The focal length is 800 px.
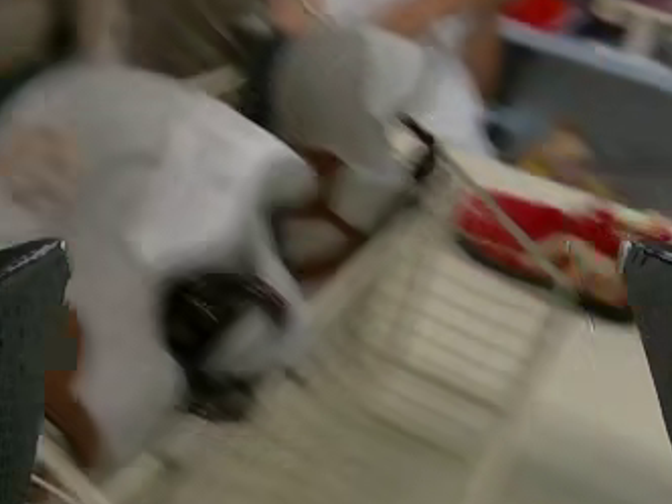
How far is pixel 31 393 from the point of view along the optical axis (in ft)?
0.287

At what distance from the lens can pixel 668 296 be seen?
95 mm

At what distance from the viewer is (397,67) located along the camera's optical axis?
0.285 metres

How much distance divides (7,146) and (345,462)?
0.913ft

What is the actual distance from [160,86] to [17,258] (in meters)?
0.094

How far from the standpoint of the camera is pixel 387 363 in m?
0.450

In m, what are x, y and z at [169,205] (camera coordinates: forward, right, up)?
(0.159, -0.034, 0.009)

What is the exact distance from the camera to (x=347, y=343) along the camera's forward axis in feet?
1.434

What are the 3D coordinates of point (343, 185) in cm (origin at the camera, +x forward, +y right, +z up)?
(29.0, 0.2, 2.4)

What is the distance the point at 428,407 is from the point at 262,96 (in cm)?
22.4

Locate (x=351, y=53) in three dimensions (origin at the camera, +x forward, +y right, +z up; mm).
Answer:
(285, 5, 71)

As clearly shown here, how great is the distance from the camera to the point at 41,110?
0.535 ft

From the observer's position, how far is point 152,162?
161 mm

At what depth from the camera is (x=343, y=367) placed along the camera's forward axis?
43.9 cm

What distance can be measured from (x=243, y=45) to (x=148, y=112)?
0.135 metres

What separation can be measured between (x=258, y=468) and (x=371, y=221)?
14.7cm

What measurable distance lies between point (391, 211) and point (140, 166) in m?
0.153

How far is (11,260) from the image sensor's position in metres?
0.085
